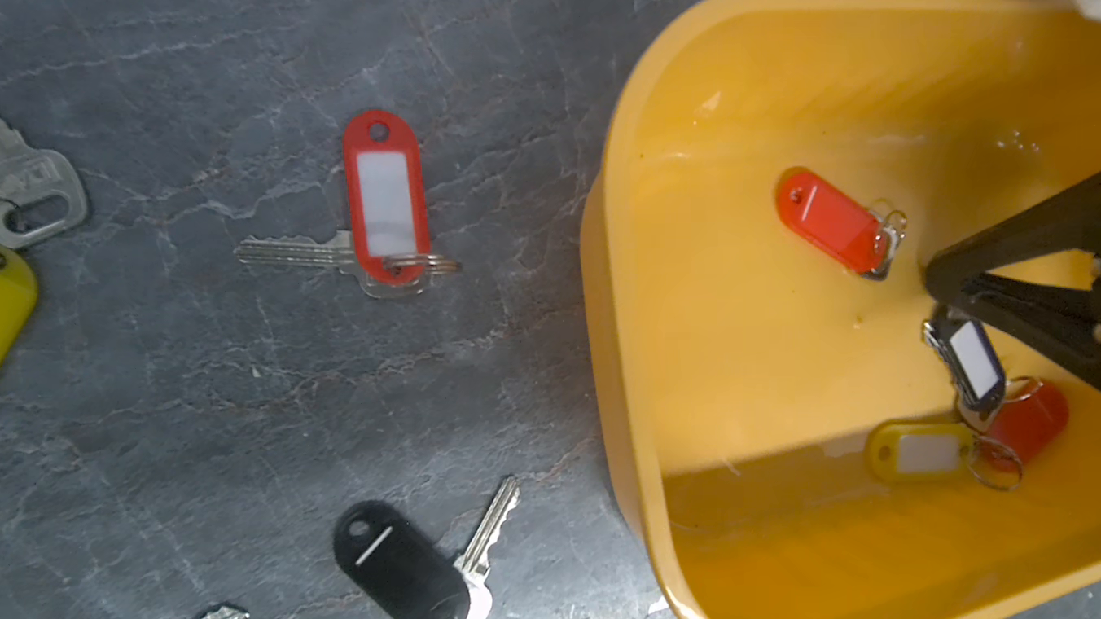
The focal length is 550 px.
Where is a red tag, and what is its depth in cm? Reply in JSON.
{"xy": [383, 165], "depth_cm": 16.7}
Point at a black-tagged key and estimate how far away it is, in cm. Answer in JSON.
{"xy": [388, 556], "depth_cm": 17.0}
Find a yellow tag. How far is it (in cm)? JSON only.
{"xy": [914, 450], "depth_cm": 22.0}
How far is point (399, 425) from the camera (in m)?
0.173
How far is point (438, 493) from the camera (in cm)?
17.6
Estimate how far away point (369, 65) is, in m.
0.167
